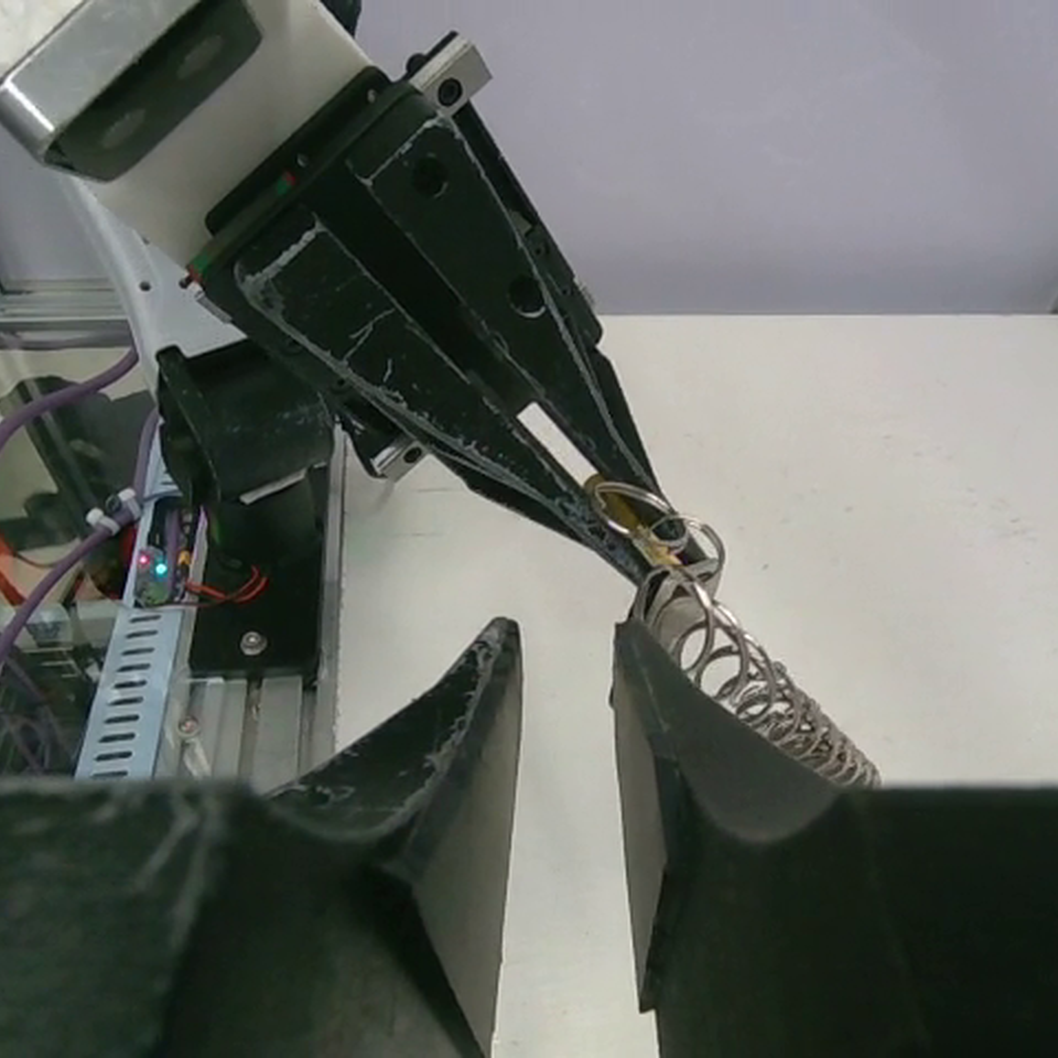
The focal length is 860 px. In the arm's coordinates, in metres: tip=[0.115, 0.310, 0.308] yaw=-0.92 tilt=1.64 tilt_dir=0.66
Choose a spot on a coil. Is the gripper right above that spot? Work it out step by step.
Coil: at (708, 638)
Where the gripper would land: (517, 1048)
Error right in the image ≈ 0.031 m
Error up in the image ≈ 0.017 m
Image right, in the arm's axes = (cos(yaw), sin(yaw)) = (cos(-0.92), sin(-0.92)) = (0.606, -0.796)
Image up, in the arm's axes = (-sin(yaw), cos(yaw)) = (0.796, 0.606)
Move = error right × image right + error up × image up = 0.031 × (0.606, -0.796) + 0.017 × (0.796, 0.606) = (0.032, -0.014) m
Target = tip + move = (0.115, 0.310) + (0.032, -0.014) = (0.147, 0.296) m
Distance to move = √(0.032² + (-0.014)²) = 0.035 m
Lined up (within 0.02 m)? 0.035 ≥ 0.02, so no
